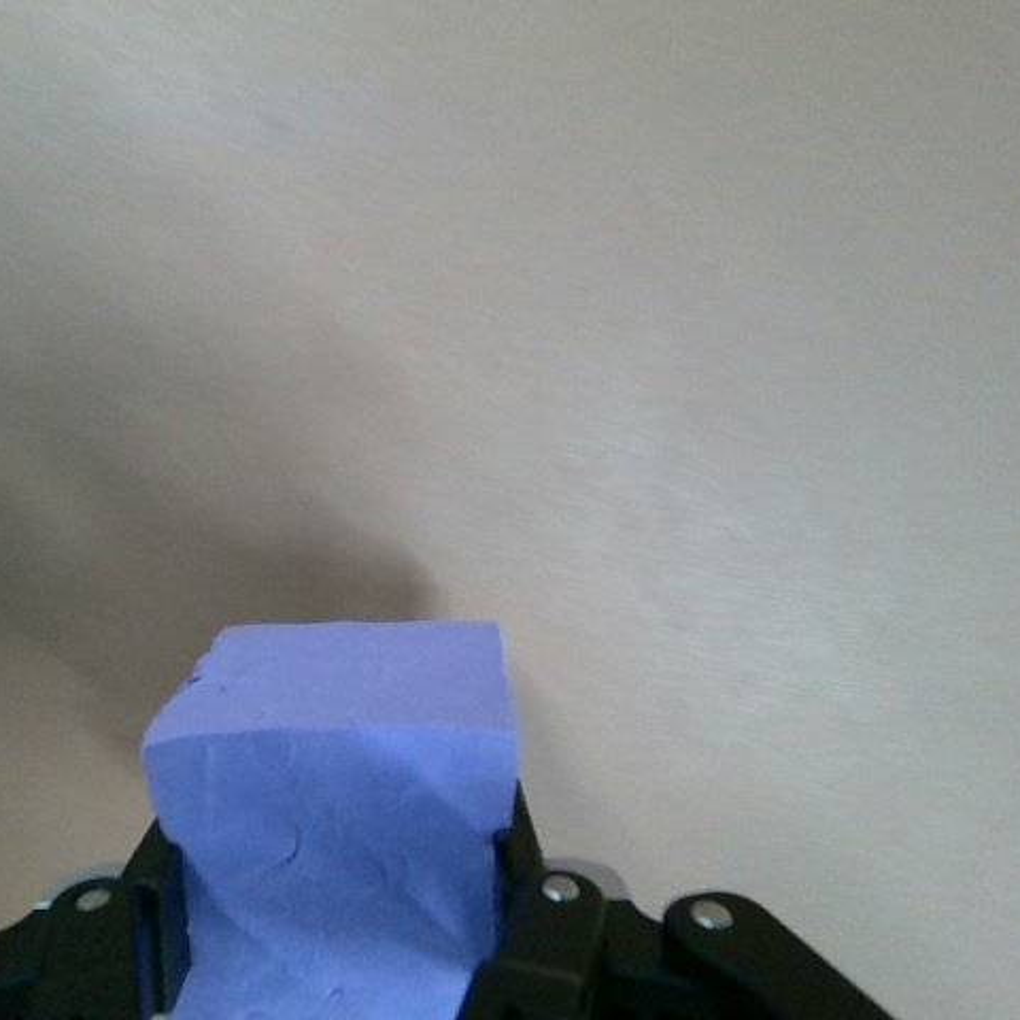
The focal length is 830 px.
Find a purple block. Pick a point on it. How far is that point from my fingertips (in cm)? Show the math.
Where the fingertips would meet: at (348, 812), depth ≈ 16.4 cm
Purple block: at (328, 763), depth ≈ 12.4 cm
Forward = object depth - fingertip depth = 12.4 - 16.4 = -4.0 cm
Right of the fingertips ≈ 0.0 cm
Down from the fingertips ≈ -2.2 cm
Total distance = sqrt(forward^2 + right^2 + down^2) = sqrt((-4.0)^2 + 0.0^2 + (-2.2)^2) = 4.6 cm
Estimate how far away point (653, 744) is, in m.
0.217
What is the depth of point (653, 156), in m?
0.201
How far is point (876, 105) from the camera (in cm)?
20.0
